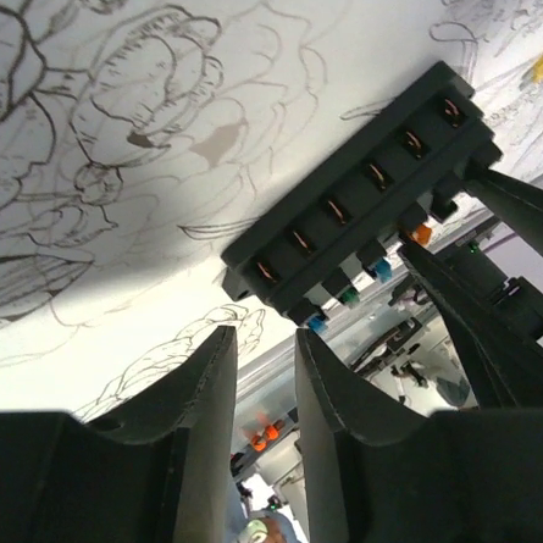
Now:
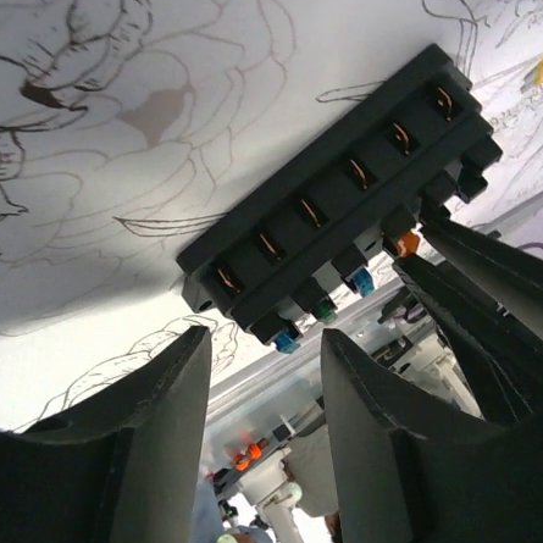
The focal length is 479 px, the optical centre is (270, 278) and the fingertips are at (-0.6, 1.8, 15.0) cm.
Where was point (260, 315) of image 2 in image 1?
[295, 301]
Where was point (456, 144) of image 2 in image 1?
[462, 148]
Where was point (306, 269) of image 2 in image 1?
[334, 260]
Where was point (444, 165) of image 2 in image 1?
[452, 166]
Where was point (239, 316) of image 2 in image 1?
[276, 303]
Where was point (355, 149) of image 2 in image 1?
[374, 155]
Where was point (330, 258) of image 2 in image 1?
[354, 250]
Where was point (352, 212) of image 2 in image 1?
[372, 210]
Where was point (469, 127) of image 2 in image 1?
[473, 133]
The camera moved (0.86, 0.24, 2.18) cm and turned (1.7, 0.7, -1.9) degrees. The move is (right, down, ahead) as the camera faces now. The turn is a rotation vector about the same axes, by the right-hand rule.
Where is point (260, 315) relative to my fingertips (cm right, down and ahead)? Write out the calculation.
In image 1: (295, 301)
Lens distortion: small
Corrected for the turn = (295, 301) rotated by (-1.7, -0.7, 1.9) degrees = (288, 316)
Shift in x = 288 − 260 = 28 px
Pixels from centre = 288 − 270 = 18 px
Depth = (focal length × move right − pixels from centre × move ahead) / shift = (479 × 0.86 − 18 × 2.18) / 28 = (411.94 − 39.24) / 28 = 372.7 / 28 = 13.3 cm
Right of the camera = (x − centre x) × depth / focal length = (260 − 270) × 13.3 / 479 = -0.3 cm
Down from the camera = (y − centre y) × depth / focal length = (315 − 278) × 13.3 / 479 = 1.0 cm
From the fingertips = (right, down, depth) − fingertips = (-0.3, 1.0, 13.3) − (-0.6, 1.8, 15.0) = (0.3, -0.8, -1.7) cm
If I closed now, would that point be between the fingertips? maybe
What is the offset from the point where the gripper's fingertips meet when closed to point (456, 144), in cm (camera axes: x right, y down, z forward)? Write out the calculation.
In image 1: (462, 148)
Lens distortion: small
Corrected for the turn = (462, 148) rotated by (-1.7, -0.7, 1.9) degrees = (458, 170)
Shift in y = 170 − 144 = 26 px
Pixels from centre = 170 − 278 = -108 px
Depth = (focal length × move down − pixels from centre × move ahead) / shift = (479 × 0.24 − (-108) × 2.18) / 26 = (114.96 − (-235.44)) / 26 = 350.4 / 26 = 13.5 cm
Right of the camera = (x − centre x) × depth / focal length = (456 − 270) × 13.5 / 479 = 5.2 cm
Down from the camera = (y − centre y) × depth / focal length = (144 − 278) × 13.5 / 479 = -3.8 cm
From the fingertips = (right, down, depth) − fingertips = (5.2, -3.8, 13.5) − (-0.6, 1.8, 15.0) = (5.8, -5.6, -1.5) cm
If I closed now, would that point be between the fingertips? no
